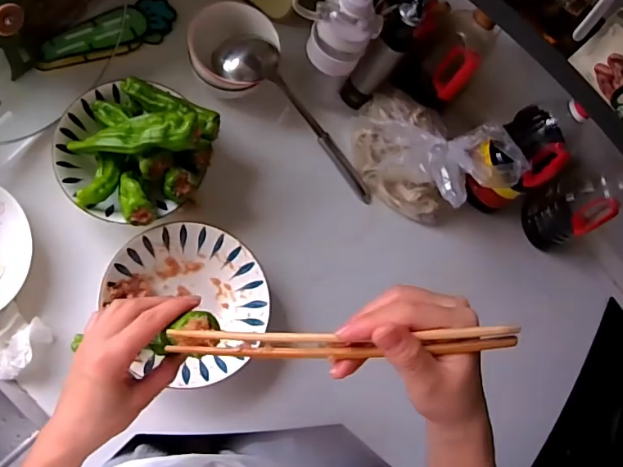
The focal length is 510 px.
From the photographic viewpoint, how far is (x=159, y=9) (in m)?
0.727

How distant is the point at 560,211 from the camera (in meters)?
0.754

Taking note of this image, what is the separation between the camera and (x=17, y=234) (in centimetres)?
56.4

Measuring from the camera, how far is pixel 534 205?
0.807 m

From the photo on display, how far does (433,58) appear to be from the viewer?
699 millimetres

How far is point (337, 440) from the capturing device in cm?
67.1

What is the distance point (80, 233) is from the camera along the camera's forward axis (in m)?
0.584

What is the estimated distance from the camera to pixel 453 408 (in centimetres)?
31.2

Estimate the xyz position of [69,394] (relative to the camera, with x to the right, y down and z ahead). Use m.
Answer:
(-0.177, 0.130, 0.344)

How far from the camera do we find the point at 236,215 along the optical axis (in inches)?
26.76

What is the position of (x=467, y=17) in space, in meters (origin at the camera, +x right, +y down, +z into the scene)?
(0.240, -0.287, 0.649)

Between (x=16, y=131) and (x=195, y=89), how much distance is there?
0.429 meters

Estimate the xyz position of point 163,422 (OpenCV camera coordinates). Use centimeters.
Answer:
(-16.7, 23.9, 57.8)
